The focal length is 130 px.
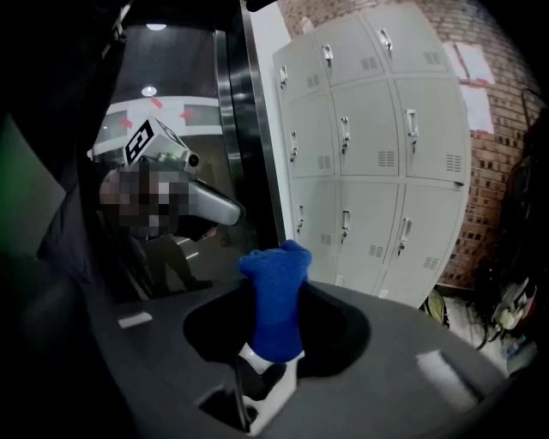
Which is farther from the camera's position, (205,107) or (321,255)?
(321,255)

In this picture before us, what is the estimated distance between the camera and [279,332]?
0.248 feet

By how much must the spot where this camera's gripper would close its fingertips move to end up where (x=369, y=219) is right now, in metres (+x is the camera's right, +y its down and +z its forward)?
(0.415, -0.044, 0.386)

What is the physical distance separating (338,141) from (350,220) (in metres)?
0.36

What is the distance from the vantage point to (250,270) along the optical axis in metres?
0.09

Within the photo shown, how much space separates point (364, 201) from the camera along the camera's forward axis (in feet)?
1.59

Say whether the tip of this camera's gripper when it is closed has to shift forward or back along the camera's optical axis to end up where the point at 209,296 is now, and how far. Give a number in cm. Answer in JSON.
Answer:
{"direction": "back", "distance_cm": 4.6}

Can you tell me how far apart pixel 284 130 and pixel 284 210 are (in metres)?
0.45

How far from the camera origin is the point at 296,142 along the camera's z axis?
0.61 metres

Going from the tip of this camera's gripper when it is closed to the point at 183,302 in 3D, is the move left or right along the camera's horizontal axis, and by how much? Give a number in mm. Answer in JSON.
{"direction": "left", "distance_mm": 40}

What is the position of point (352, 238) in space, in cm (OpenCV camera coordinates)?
(38.2, 10.3, 57.9)

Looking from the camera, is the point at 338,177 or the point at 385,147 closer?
the point at 385,147

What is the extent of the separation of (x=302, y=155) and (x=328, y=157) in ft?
0.46

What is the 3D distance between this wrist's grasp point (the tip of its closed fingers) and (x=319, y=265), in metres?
0.80

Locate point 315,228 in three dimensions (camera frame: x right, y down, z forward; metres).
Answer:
(0.231, 0.061, 0.730)

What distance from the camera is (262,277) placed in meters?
0.09

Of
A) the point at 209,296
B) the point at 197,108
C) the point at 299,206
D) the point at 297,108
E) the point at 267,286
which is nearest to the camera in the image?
the point at 209,296

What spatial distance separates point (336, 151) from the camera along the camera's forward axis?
1.602 ft

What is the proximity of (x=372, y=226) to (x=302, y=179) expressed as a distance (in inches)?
16.38

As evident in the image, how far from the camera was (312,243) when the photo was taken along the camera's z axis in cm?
78.5

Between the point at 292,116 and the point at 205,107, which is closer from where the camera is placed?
the point at 205,107

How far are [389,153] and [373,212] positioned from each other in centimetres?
23.7

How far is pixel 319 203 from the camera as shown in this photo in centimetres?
65.4

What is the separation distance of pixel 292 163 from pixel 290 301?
69.8cm

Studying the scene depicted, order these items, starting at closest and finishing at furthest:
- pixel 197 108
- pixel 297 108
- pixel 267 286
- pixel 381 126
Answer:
pixel 267 286
pixel 381 126
pixel 197 108
pixel 297 108

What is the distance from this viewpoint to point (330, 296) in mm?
66

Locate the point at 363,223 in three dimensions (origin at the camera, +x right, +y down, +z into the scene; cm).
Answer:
(39.5, 2.4, 51.8)
